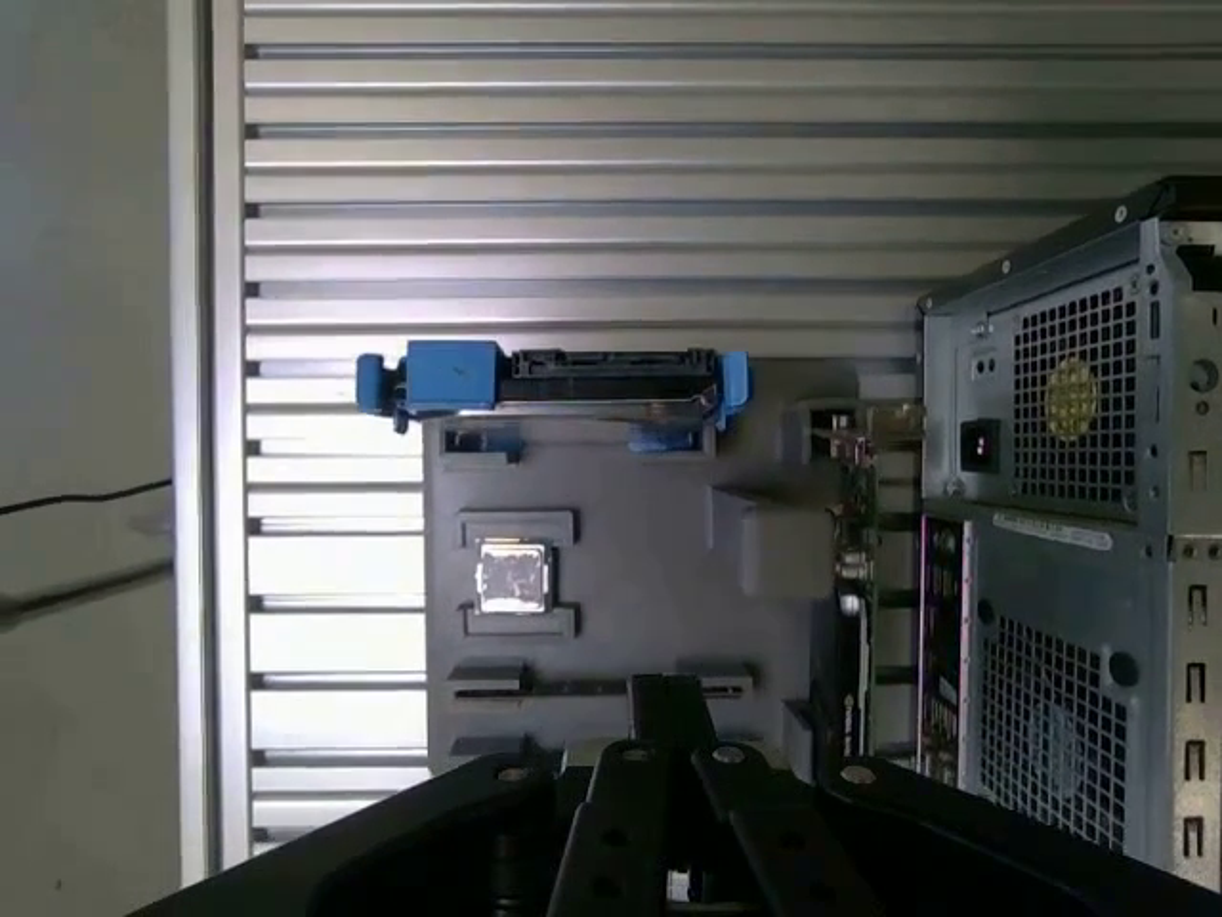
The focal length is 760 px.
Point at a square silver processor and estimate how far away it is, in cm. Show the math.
Location: (516, 568)
Edge pixels: (476, 577), (548, 577)
Span in pixels = 548 - 476 = 72 px
Physical span ≈ 3.5 cm
Distance = focal length * physical span / span in pixels = 760 * 3.5 / 72 = 36.9 cm
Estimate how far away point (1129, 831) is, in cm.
22.7
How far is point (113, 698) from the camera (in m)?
1.180
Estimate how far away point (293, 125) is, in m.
0.377
